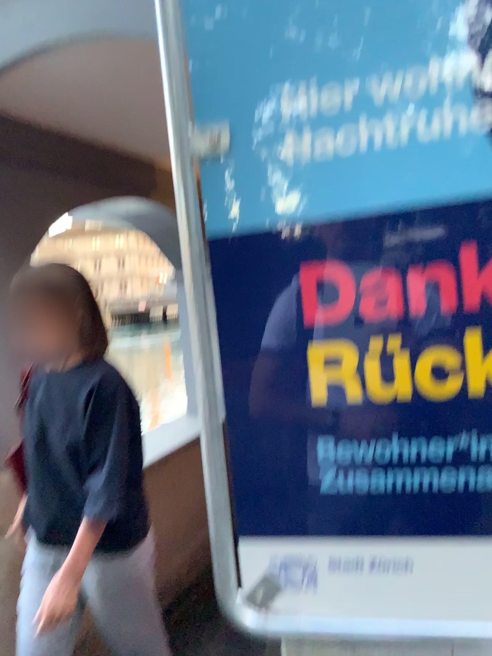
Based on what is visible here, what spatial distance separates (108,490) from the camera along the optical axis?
1.48 metres

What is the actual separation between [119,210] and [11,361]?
101cm

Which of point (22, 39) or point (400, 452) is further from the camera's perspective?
point (22, 39)

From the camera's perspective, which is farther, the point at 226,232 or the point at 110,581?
the point at 110,581

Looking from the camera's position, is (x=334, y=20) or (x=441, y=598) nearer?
(x=334, y=20)

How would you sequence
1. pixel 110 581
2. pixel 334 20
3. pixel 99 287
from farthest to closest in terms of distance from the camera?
pixel 99 287, pixel 110 581, pixel 334 20

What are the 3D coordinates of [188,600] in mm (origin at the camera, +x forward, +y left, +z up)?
(3119, 305, -1434)

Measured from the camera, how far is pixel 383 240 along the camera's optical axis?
2.25 feet

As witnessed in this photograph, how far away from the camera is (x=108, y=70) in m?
1.64

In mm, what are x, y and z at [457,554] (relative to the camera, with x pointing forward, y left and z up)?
(692, -247, -263)

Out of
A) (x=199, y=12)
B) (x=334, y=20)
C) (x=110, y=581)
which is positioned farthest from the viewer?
(x=110, y=581)

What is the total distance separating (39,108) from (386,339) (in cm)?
166

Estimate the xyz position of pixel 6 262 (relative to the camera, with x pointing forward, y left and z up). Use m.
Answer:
(2.18, 0.89, 0.24)

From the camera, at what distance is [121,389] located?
5.32ft

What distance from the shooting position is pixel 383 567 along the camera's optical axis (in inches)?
28.0

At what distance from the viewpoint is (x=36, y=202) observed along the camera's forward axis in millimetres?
2330

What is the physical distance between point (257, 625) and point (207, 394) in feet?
0.96

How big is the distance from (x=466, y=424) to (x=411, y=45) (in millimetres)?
434

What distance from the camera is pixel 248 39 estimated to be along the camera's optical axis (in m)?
0.70

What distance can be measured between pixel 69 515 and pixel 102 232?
160 cm

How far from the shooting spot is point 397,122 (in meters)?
0.67

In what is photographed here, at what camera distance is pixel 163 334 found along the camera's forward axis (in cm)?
378

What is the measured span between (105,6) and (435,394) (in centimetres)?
137
